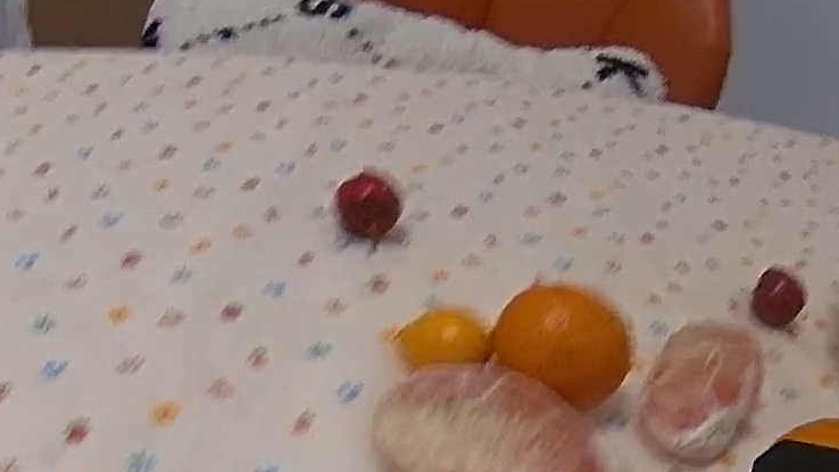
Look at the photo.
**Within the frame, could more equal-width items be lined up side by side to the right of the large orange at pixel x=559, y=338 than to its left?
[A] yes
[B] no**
B

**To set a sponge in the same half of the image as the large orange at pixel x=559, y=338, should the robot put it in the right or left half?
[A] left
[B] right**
B

